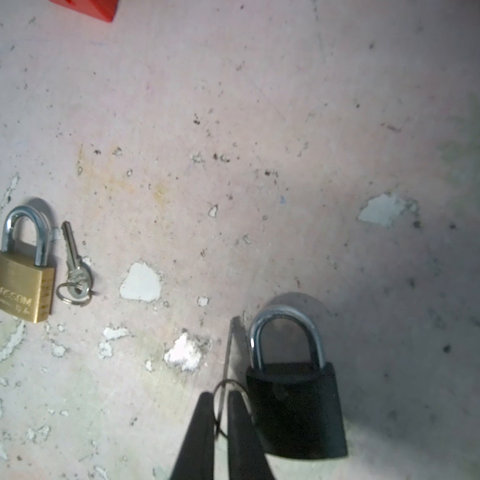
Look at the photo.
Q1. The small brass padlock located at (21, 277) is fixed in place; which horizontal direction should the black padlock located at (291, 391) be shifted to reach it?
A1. left

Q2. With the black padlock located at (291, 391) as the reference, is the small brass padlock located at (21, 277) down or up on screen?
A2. up

